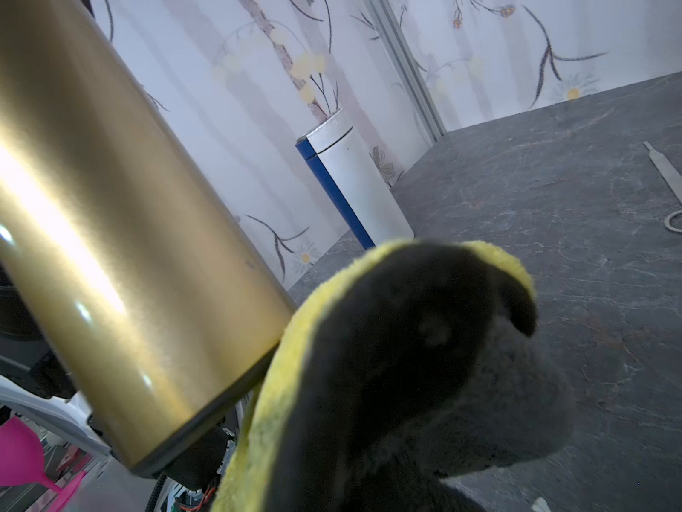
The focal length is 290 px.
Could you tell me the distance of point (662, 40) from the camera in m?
0.424

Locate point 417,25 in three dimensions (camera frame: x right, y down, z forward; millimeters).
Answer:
(175, -501, 669)

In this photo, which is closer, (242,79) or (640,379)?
(640,379)

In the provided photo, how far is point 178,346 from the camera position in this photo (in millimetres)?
69

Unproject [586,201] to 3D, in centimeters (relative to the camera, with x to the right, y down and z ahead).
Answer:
(27.3, -5.7, 33.5)

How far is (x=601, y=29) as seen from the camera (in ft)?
1.506

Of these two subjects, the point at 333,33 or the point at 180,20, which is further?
the point at 333,33

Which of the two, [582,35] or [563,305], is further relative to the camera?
[582,35]

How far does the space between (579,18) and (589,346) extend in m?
0.514

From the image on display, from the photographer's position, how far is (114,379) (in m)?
0.067

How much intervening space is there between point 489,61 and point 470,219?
1.277 ft

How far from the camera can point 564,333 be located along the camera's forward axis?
0.252m

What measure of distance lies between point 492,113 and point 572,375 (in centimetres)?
61.8

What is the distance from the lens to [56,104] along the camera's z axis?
0.072 metres

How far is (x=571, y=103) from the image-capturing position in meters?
0.504

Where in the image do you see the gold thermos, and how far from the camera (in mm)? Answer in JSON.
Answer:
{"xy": [89, 222], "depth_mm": 70}

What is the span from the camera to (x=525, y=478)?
0.201 metres

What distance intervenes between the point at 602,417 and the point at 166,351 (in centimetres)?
26.5

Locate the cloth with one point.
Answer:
[279, 376]
